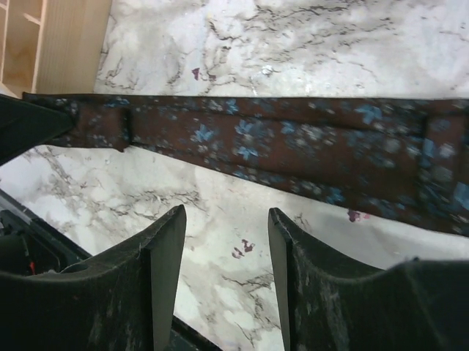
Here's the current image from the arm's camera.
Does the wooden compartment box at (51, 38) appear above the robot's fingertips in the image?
yes
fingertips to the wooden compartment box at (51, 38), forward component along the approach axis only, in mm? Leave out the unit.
174
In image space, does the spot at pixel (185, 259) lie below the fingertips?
yes
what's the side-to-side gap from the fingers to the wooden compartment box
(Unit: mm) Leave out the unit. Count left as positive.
+156
